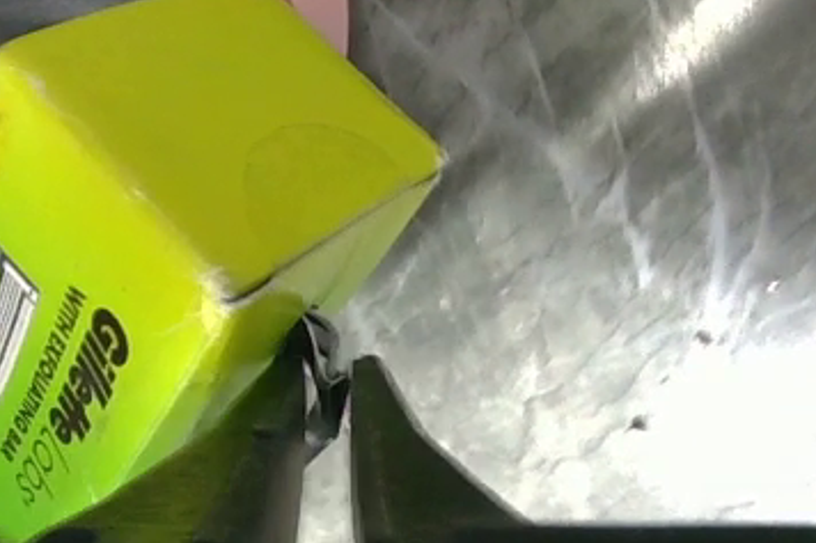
> Please report the left/right offset of the box @ [56, 168] from the gripper. (Unit: cm) Use signs: + is left.
3.2
